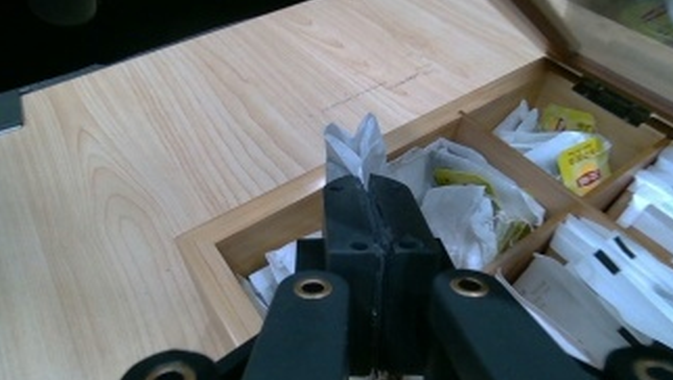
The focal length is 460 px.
the white tea bag at 352,151 z-depth ... 11.5 cm
camera range to the box wall at 237,228 ... 18.1 cm
the spot at pixel 220,103 z-depth ... 34.7 cm
distance between the box wall at 237,228 and the white tea bag at 352,151 ... 8.3 cm
spatial distance the spot at pixel 554,314 to the spot at pixel 402,228 ... 11.8 cm
